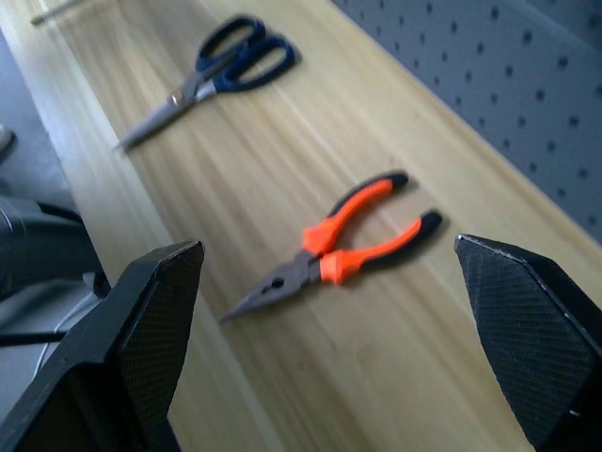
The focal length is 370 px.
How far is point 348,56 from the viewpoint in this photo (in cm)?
33.0

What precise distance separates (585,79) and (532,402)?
197 millimetres

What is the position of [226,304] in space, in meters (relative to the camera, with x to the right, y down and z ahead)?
(-0.047, 0.056, 0.254)

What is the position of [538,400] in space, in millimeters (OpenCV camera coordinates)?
(46, 34, 69)

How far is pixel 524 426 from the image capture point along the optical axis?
0.074 metres

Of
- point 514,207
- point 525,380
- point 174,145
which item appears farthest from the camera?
point 174,145

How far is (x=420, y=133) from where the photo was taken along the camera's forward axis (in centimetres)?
29.0

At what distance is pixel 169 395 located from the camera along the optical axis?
7.7 centimetres

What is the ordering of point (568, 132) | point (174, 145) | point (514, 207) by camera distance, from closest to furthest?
1. point (568, 132)
2. point (514, 207)
3. point (174, 145)

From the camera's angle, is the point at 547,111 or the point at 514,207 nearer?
the point at 547,111

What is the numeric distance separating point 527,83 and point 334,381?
0.218 meters

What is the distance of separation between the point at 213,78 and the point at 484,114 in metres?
0.225

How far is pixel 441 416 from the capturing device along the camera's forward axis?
0.213 metres

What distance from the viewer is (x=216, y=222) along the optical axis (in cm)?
28.0

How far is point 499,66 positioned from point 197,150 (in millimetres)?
228

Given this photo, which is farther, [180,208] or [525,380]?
[180,208]

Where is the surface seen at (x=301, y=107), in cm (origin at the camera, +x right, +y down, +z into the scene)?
(0.6, -9.7, 31.4)

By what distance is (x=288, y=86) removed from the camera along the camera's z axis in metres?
0.324

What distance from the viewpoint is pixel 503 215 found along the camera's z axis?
256 millimetres

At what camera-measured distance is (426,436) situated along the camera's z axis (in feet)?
0.691

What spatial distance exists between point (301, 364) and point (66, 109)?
31.4cm

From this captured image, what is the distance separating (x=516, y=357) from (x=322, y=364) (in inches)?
6.71

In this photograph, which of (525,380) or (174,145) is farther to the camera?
(174,145)
